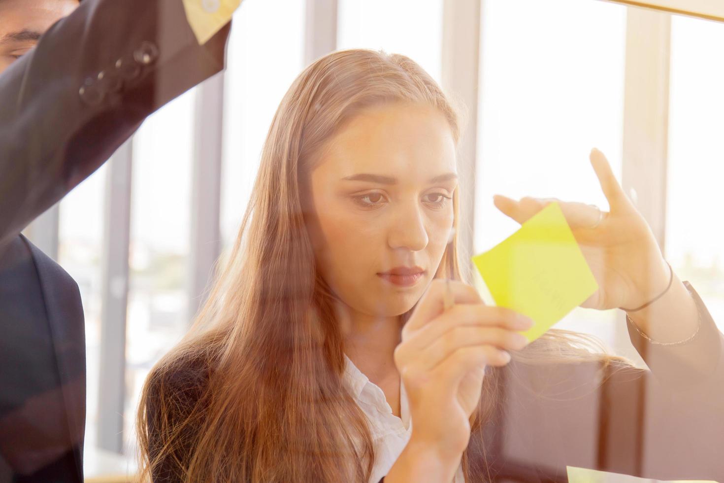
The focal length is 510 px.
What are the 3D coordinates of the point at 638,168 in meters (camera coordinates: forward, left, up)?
(0.82, -0.44, 0.12)

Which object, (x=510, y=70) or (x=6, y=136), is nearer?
(x=6, y=136)

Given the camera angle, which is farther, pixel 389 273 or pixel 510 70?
pixel 510 70

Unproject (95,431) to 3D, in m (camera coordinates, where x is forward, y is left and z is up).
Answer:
(0.63, 0.32, -0.23)

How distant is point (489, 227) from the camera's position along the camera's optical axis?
67 centimetres

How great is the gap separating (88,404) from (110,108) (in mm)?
354

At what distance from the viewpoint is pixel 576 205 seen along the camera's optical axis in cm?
68

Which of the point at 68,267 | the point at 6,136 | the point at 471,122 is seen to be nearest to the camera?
the point at 6,136

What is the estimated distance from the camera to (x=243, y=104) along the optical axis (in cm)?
64

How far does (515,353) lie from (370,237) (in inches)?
10.3

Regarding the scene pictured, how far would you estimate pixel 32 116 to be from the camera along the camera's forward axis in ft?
1.62

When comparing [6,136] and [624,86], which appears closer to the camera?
[6,136]

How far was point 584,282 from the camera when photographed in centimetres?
61

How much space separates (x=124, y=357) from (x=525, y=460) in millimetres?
536

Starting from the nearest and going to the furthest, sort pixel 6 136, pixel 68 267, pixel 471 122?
pixel 6 136
pixel 68 267
pixel 471 122

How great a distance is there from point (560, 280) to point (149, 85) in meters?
0.48

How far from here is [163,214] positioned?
1.98 feet

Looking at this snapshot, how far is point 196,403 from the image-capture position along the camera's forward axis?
2.27 feet

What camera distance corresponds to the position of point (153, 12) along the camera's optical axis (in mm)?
518

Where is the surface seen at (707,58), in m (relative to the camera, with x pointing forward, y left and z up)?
(0.88, -0.59, 0.31)

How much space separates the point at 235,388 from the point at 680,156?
2.61 ft

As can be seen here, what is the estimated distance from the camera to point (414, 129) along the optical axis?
59 centimetres

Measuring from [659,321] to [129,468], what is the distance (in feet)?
2.50
